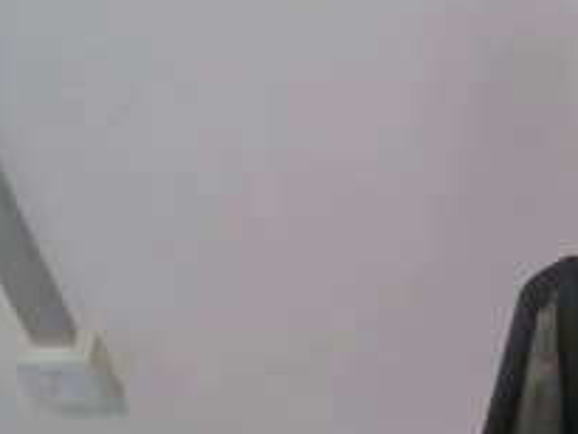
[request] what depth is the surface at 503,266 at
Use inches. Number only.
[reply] 32.4
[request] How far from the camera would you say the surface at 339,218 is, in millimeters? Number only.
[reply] 815
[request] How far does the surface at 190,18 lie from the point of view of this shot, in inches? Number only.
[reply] 28.3
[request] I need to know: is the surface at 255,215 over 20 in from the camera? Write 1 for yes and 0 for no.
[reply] 1
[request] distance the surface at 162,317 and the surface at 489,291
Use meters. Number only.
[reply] 0.312
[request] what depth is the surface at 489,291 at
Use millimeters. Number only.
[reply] 846
